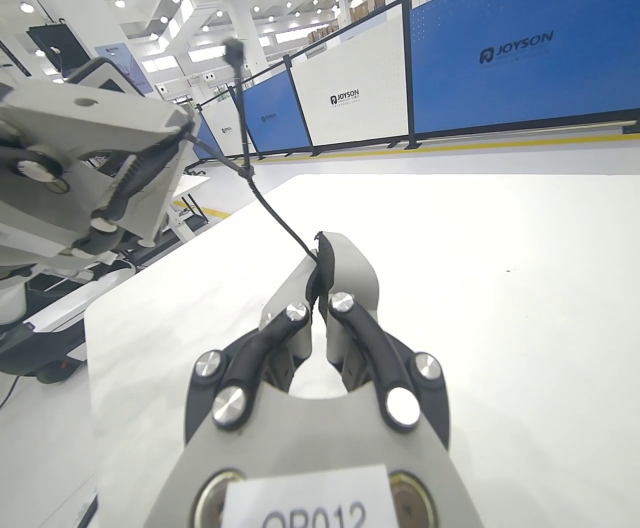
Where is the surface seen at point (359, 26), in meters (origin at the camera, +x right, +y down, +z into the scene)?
(0.301, -2.002, 1.995)

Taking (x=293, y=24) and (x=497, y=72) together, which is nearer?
(x=497, y=72)

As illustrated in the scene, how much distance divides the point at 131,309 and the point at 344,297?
44.4 cm

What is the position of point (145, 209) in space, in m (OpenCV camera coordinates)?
(-0.066, -0.016, 0.081)

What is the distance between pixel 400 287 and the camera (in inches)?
10.08

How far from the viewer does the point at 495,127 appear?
184.5 cm

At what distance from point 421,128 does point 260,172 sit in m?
2.066

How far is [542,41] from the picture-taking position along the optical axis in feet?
4.598

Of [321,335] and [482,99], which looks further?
[482,99]

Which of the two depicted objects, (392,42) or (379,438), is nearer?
(379,438)

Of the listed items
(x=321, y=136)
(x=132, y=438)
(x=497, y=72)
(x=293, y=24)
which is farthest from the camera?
(x=293, y=24)

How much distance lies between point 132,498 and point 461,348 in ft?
0.939

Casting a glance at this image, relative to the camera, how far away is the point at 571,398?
0.148 meters

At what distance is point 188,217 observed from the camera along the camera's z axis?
2532mm

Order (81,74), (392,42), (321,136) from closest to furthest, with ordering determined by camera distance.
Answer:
1. (81,74)
2. (392,42)
3. (321,136)

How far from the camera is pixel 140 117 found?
73 mm

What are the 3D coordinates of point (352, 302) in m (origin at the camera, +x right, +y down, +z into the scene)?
(0.011, 0.019, 0.086)

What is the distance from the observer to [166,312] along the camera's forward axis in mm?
338

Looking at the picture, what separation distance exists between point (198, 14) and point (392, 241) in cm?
652.9

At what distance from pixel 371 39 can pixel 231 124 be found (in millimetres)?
2481

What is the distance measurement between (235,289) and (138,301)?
7.90 inches

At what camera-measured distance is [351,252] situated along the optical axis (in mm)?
105

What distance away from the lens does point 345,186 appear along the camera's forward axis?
51.4 cm
